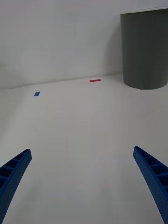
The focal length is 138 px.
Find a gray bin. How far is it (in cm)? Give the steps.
Pixel: (145, 49)
Edges: (144, 11), (144, 89)
Span in pixels = 89 - 11 = 78 px
Real span ~ 22.8 cm
Depth = focal length * real span / span in pixels = 138 * 22.8 / 78 = 40.3 cm
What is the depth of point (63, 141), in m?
0.325
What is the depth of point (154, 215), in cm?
19.0
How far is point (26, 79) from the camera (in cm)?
61.8
